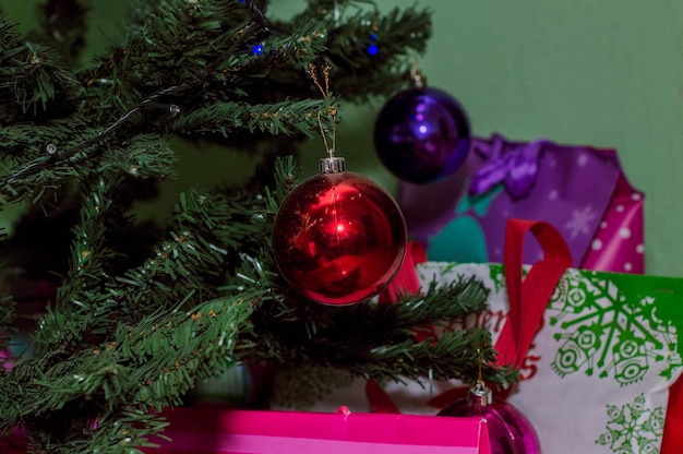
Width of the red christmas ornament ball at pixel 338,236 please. approx. 6.6 cm
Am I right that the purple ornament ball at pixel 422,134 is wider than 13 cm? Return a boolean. false
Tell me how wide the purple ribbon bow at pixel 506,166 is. approx. 6.1 cm
